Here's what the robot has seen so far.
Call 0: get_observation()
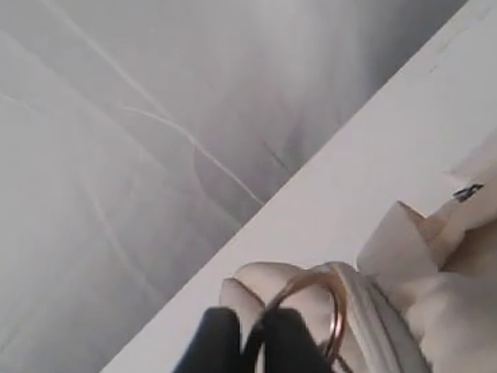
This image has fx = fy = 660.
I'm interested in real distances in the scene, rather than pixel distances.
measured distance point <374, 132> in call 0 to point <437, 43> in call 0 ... 0.12 m
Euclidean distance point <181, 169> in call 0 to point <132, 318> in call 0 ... 0.18 m
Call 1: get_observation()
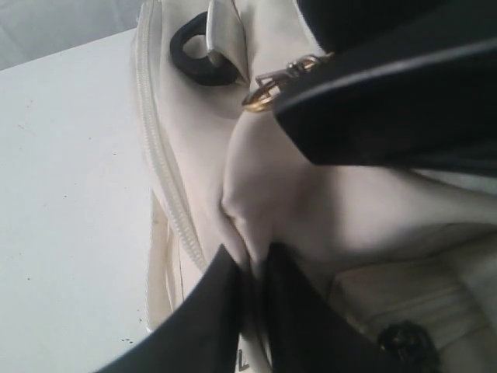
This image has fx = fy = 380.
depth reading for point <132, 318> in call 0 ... 0.73 m
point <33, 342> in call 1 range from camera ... 0.30 m
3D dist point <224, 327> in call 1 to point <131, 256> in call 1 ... 0.27 m
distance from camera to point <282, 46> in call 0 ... 0.68 m
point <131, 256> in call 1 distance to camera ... 0.32 m
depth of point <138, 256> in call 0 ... 0.70 m
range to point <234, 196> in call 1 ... 0.10 m
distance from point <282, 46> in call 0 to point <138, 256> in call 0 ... 0.27 m
